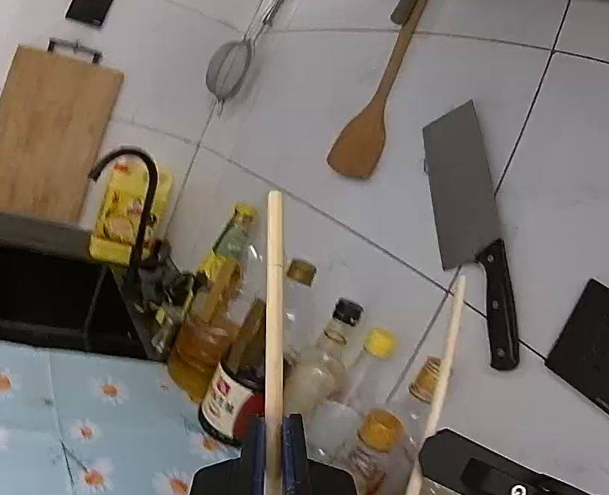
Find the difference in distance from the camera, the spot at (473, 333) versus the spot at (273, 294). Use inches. about 12.2 in
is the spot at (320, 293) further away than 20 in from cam yes
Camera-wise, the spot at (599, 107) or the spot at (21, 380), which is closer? the spot at (599, 107)
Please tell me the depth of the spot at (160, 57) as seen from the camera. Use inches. about 38.0 in
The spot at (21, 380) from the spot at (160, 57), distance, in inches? about 30.1 in
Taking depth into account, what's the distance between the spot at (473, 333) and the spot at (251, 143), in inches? about 23.5 in
